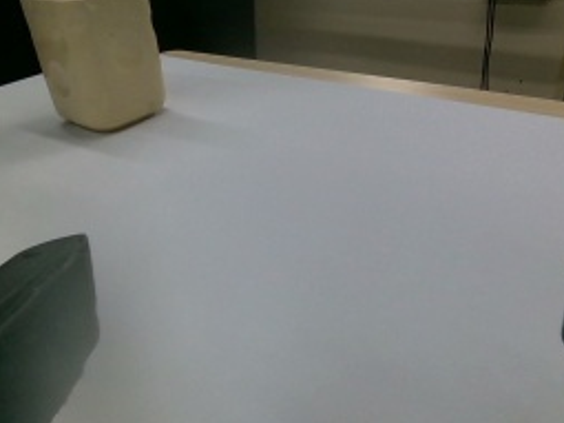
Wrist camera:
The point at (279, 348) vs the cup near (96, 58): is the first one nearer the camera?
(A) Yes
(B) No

(A) Yes

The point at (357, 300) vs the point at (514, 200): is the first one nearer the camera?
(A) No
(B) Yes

(B) Yes

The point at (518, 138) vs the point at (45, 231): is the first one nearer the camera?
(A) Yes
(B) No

(B) No

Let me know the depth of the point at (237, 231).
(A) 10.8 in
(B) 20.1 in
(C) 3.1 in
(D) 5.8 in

(A) 10.8 in

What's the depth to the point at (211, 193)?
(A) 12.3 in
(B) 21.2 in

(A) 12.3 in

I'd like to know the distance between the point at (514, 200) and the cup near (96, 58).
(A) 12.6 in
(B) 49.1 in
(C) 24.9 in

(A) 12.6 in

